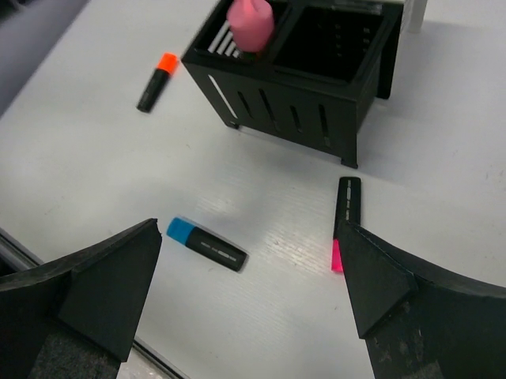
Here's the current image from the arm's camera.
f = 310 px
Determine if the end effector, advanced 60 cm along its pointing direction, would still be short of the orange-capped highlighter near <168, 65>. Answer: no
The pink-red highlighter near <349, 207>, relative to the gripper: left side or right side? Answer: right
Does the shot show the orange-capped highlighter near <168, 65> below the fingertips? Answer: no
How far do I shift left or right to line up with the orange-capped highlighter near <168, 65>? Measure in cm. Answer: left 14.5 cm
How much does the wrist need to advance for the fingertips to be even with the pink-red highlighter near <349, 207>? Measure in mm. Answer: approx. 115 mm
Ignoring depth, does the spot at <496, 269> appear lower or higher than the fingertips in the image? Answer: lower
